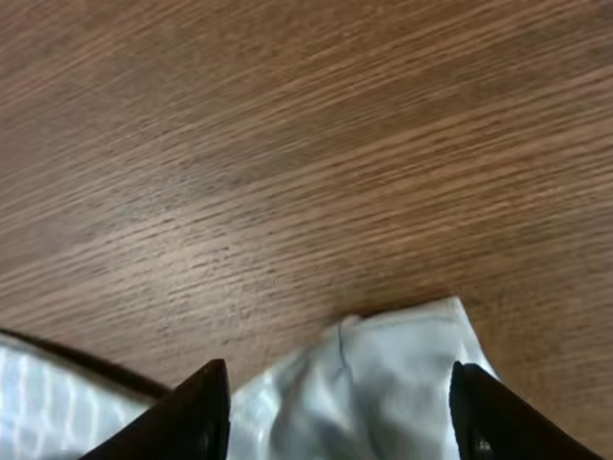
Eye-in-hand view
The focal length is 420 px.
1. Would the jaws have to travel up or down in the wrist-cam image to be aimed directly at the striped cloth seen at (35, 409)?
down
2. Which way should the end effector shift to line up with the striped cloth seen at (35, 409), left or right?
left
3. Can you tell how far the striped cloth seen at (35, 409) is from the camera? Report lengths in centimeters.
15.1 cm
